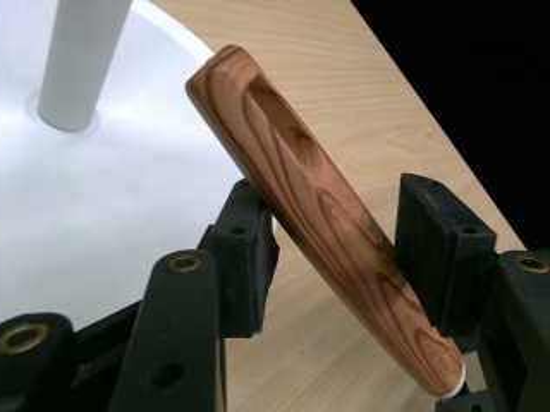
1. How long is the wooden handle, measured along its longest visible side, in inches?
4.1 in
2. what is distance of the wooden handle to the camera
Report lengths in inches.
3.4 in
3. To pick up the wooden handle, how wide is it across, in inches?
0.8 in
